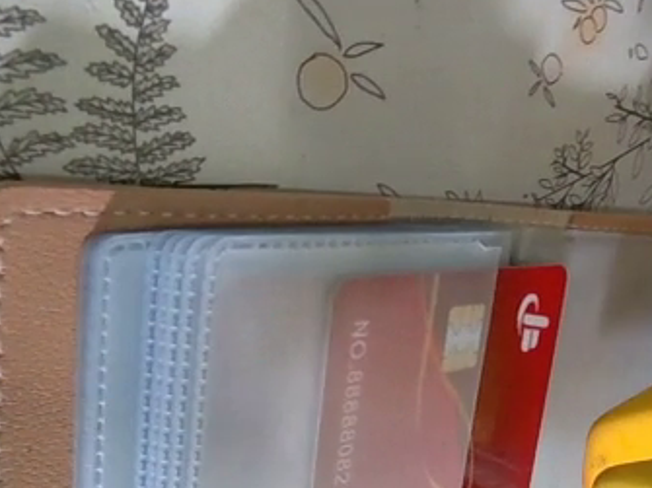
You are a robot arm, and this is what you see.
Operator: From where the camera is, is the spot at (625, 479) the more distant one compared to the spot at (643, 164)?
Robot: no
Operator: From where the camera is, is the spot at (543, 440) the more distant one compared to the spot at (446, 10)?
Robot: yes
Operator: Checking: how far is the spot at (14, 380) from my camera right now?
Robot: 0.086m
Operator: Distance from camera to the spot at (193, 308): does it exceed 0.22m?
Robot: no
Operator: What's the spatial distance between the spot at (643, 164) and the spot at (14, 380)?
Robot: 0.136m
